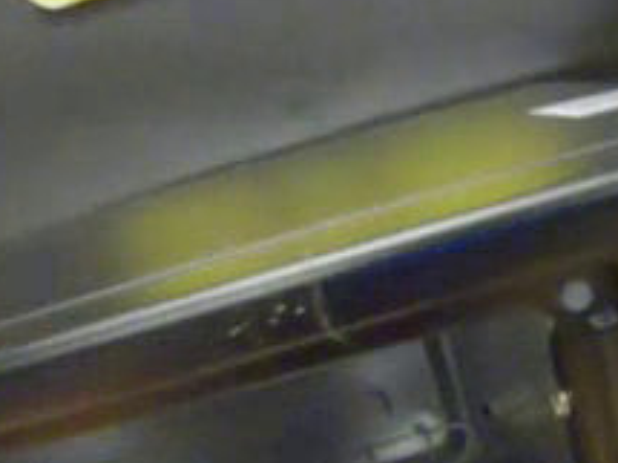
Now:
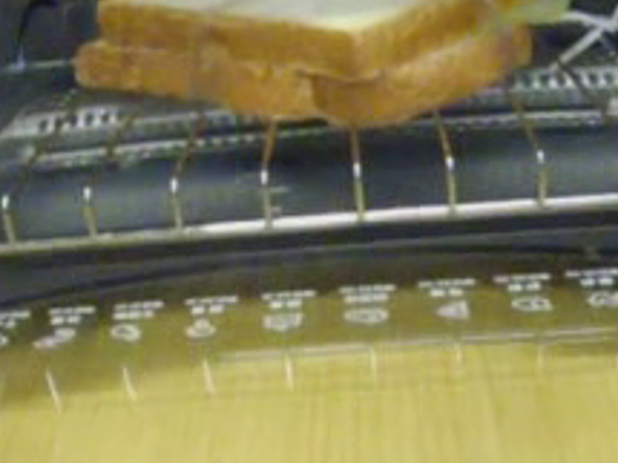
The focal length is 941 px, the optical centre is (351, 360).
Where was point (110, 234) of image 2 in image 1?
out of view
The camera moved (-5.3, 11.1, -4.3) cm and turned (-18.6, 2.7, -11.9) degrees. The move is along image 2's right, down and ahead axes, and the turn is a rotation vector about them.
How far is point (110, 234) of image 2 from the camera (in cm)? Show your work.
Same point in image 1: out of view, so can't triangulate
Depth by eye ≈ 25.4 cm
